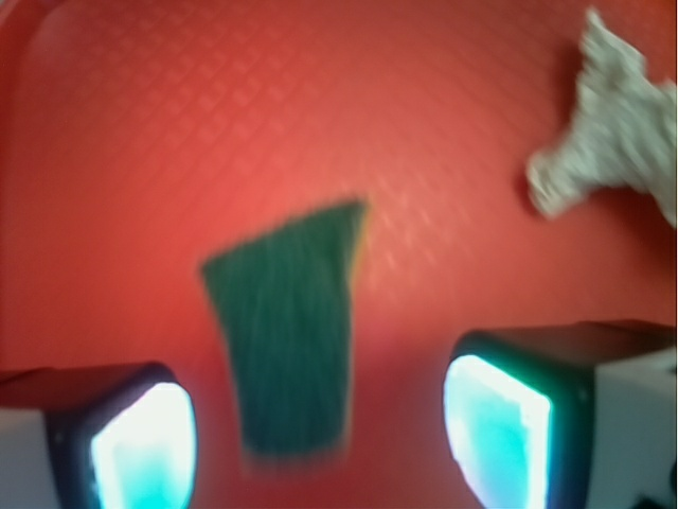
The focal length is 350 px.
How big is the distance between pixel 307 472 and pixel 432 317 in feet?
0.186

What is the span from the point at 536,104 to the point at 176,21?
0.395ft

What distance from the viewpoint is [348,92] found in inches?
4.20

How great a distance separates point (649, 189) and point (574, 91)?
1.52 inches

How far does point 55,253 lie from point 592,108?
0.534ft

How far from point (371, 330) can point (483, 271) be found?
1.44 inches

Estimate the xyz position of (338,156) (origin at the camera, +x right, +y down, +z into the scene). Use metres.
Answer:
(0.005, -0.031, 0.105)

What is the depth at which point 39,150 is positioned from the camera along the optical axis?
0.110m

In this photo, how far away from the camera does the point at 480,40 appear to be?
0.349 feet

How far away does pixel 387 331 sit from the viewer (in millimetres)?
99

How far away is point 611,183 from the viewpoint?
9.3cm

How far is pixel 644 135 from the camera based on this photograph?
8.1 centimetres

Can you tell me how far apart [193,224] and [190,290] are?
0.78 inches

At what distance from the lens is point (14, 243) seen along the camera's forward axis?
107mm

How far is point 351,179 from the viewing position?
0.104 meters

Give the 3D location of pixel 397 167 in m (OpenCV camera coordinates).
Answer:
(0.023, -0.028, 0.104)

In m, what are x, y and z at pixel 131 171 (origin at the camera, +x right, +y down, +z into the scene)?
(-0.060, -0.028, 0.107)

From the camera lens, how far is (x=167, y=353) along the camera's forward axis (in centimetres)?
10.1
